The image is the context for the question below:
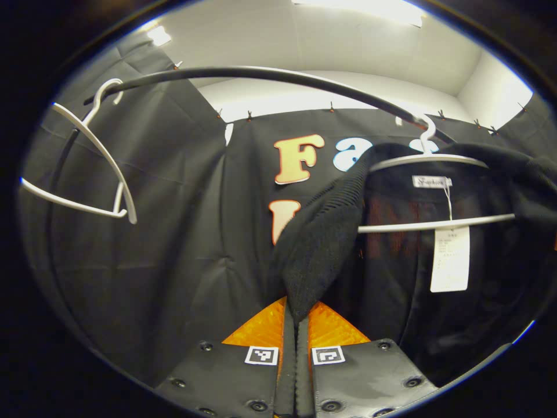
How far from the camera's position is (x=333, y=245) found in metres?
0.128

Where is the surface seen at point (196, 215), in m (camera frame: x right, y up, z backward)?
(-0.392, -0.032, -0.830)

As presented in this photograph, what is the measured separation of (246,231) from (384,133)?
0.956 meters

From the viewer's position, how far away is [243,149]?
41.52 inches

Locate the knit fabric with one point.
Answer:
(320, 244)

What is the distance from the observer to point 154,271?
552 mm

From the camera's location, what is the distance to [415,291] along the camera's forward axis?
0.158 m

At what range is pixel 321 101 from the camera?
103.1 centimetres

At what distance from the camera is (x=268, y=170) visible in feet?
3.182

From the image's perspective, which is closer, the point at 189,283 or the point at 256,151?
the point at 189,283

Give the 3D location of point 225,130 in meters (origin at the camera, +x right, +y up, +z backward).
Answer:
(-0.366, 0.595, -1.122)

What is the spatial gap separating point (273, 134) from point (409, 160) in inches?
38.30

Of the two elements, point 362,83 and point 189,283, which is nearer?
point 189,283

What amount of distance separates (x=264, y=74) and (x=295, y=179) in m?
0.756

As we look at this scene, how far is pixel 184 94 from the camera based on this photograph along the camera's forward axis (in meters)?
0.672

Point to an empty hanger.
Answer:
(94, 168)

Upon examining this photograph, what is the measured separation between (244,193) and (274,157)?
0.275 meters

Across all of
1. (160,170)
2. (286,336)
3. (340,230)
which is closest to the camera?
(286,336)

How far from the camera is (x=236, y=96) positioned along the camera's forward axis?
1379mm
